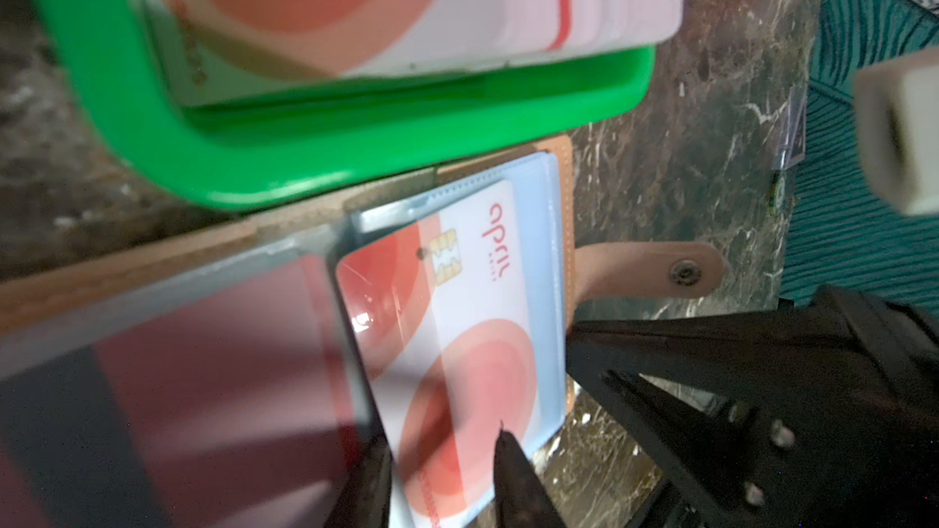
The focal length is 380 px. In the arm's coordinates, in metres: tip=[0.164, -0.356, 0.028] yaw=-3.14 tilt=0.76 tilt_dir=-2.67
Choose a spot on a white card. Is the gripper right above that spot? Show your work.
White card: pixel (471, 332)
Going straight down, the gripper lands at: (427, 443)
Gap right in the image ≈ 0.014 m
Gap up in the image ≈ 0.026 m
Image right, in the arm's axes = (cos(yaw), sin(yaw)) = (cos(-3.14), sin(-3.14)) = (-1.000, -0.002)
Image up, in the arm's axes = (-sin(yaw), cos(yaw)) = (0.002, -1.000)
Move = gap right × image right + gap up × image up = 0.014 × (-1.000, -0.002) + 0.026 × (0.002, -1.000) = (-0.014, -0.026) m
Goal = tip + move = (0.164, -0.356) + (-0.014, -0.026) = (0.150, -0.382) m
Length of the move = √((-0.014)² + (-0.026)²) = 0.030 m
Lined up (within 0.02 m)? 0.030 ≥ 0.02, so no
